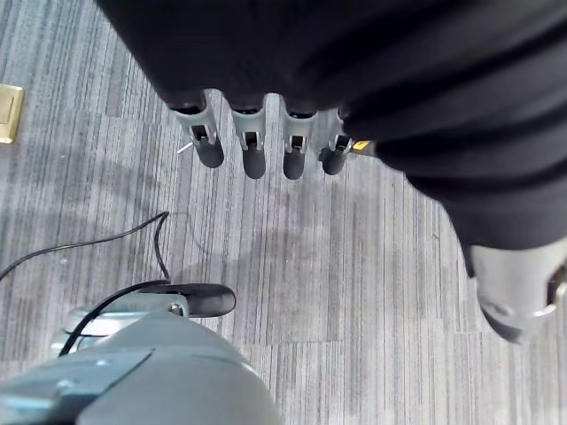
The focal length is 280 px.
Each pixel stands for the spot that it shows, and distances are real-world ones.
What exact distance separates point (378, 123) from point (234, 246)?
22.89 inches

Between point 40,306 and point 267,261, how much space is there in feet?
1.49

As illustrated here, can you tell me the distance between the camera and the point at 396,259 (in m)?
0.75

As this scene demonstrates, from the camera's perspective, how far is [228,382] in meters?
0.14

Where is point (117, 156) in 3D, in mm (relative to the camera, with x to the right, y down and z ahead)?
(-364, -151, 590)

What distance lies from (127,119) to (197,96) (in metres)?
0.61

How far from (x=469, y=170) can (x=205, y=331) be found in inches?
7.35

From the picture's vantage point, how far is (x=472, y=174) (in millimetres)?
72

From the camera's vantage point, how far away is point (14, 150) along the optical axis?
1.803 feet

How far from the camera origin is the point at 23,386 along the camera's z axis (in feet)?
0.41

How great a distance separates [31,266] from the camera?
0.54 metres

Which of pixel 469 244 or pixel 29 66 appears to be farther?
pixel 29 66

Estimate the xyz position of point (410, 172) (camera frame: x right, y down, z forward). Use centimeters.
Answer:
(3.7, -1.7, 8.4)

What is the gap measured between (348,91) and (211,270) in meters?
0.59

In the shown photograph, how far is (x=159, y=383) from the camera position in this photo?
0.426 ft

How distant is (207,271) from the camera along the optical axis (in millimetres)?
612

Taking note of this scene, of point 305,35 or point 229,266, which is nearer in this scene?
point 305,35

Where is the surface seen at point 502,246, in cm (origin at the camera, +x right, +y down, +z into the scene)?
(6.8, 0.6, 8.9)

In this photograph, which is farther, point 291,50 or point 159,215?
point 159,215

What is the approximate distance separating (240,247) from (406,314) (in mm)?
483

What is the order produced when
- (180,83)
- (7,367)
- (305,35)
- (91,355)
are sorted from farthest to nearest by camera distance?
(7,367) > (91,355) > (180,83) > (305,35)

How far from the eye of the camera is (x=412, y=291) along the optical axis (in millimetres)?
761

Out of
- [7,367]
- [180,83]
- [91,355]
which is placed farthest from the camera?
[7,367]
